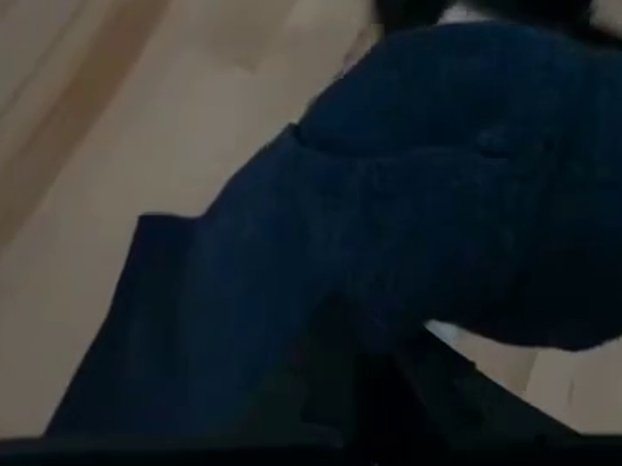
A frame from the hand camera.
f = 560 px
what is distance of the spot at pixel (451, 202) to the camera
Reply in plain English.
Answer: Maybe 0.091 m.
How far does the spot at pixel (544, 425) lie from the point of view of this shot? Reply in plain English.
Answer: About 0.060 m from the camera.
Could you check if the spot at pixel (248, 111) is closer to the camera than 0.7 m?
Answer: Yep.
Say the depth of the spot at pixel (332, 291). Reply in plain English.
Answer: The camera is 0.098 m from the spot at pixel (332, 291).
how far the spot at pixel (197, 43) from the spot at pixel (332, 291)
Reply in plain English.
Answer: Close to 0.296 m.
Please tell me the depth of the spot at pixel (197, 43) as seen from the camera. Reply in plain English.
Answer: The depth is 0.352 m.
